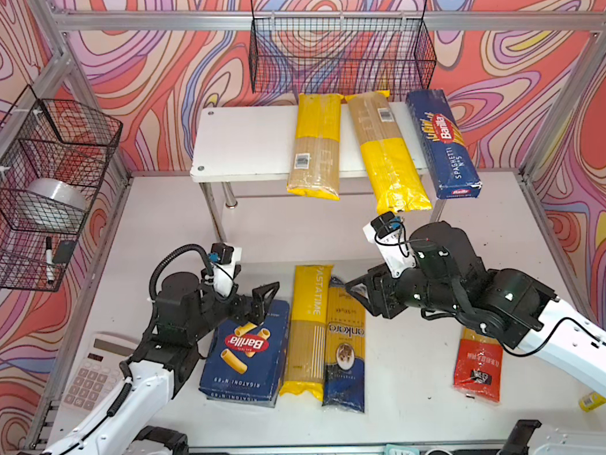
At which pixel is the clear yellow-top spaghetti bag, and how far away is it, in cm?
(316, 173), 72.4 cm
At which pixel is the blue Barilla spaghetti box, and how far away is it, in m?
(456, 177), 0.690 m
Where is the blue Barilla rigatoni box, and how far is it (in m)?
(243, 365), 0.812 m
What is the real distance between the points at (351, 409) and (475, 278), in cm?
42.0
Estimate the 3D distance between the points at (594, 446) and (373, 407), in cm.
37.6
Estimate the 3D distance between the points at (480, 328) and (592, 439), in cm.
24.4
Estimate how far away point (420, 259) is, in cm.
54.5
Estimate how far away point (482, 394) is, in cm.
83.0
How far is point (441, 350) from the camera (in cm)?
90.8
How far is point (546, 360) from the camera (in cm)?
48.4
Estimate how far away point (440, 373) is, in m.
0.872
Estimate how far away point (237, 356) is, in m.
0.823
